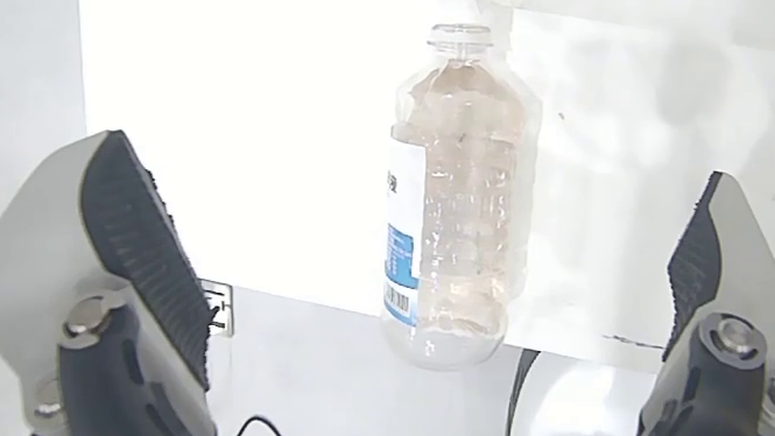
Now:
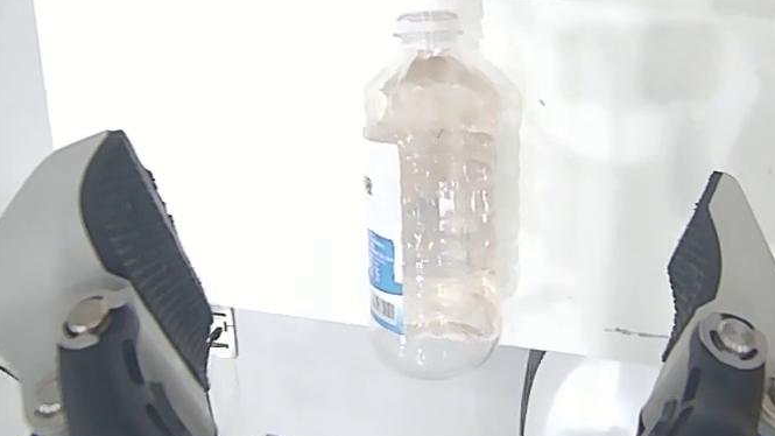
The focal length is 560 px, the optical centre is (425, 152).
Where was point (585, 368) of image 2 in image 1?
[576, 373]
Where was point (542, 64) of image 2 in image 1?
[565, 80]
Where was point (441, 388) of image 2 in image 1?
[430, 382]
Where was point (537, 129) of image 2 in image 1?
[555, 141]
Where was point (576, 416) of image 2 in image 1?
[563, 420]
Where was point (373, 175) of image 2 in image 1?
[398, 173]
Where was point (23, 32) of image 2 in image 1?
[45, 1]
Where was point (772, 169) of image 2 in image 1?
out of view
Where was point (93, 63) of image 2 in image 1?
[131, 44]
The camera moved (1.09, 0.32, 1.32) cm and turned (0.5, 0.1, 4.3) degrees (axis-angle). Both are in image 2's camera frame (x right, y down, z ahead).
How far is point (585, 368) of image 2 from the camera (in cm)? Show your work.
Same point in image 1: (576, 373)
Lens distortion: small
Corrected for the turn = (576, 373) rotated by (-0.5, -0.1, -4.3) degrees = (592, 367)
Disparity in x = 592 - 585 = 7 px, too small to triangulate
Estimated depth ≈ 63.5 cm
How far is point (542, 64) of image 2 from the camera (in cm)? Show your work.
Same point in image 1: (565, 80)
Lens distortion: small
Corrected for the turn = (565, 80) rotated by (-0.5, -0.1, -4.3) degrees = (558, 75)
Disparity in x = 558 - 542 = 16 px
Pixels from centre = 558 - 425 = 133 px
Depth = (focal length * move right - pixels from centre * move ahead) / disparity = (560 * 1.09 - 133 * 1.32) / 16 = (610.4 - 175.56) / 16 = 434.84 / 16 = 27.2 cm
